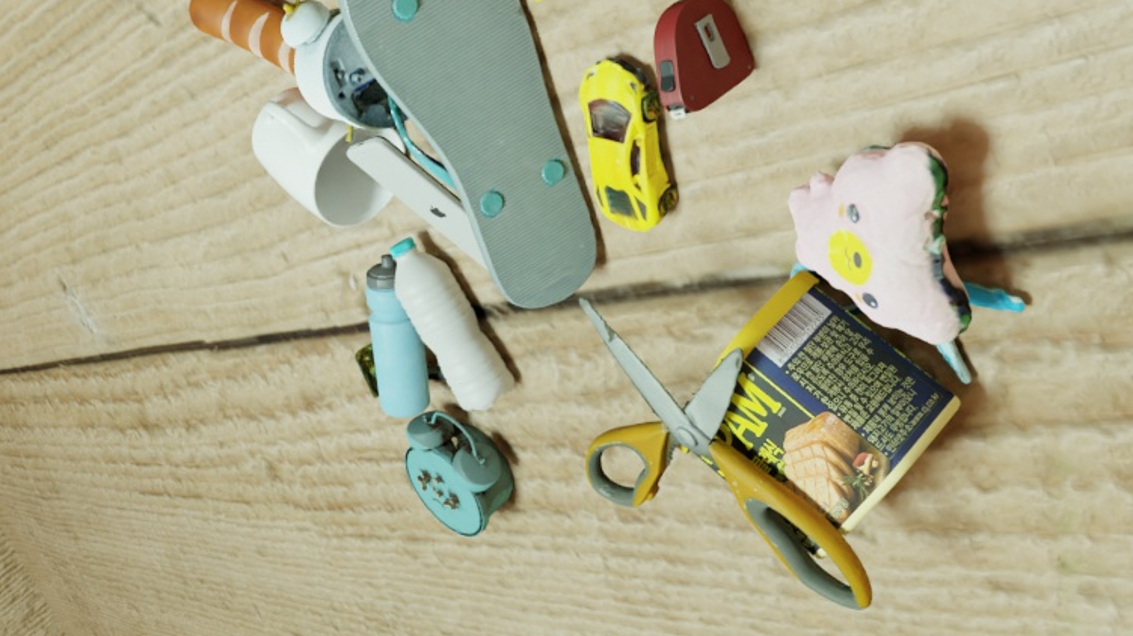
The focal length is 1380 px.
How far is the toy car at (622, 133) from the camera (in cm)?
79.6
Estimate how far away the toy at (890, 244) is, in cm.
66.4
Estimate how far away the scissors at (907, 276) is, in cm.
71.1
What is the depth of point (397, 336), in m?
1.049
